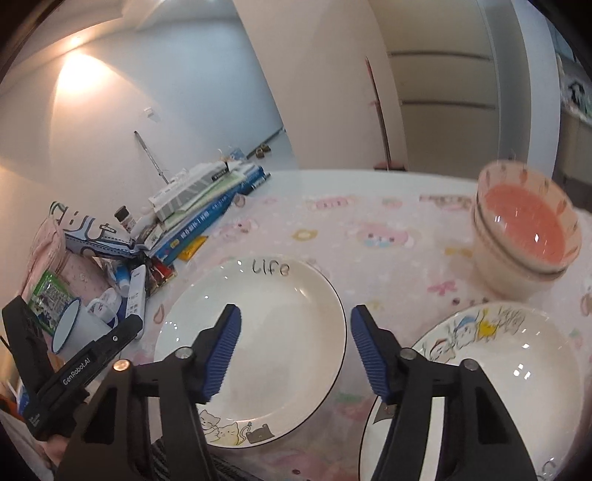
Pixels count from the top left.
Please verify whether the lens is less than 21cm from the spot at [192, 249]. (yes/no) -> no
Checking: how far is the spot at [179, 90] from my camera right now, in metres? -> 1.851m
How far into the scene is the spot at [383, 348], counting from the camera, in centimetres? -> 7.8cm
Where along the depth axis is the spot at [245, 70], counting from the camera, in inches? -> 100.4in
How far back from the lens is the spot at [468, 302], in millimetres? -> 165mm
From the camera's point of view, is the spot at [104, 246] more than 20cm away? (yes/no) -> yes
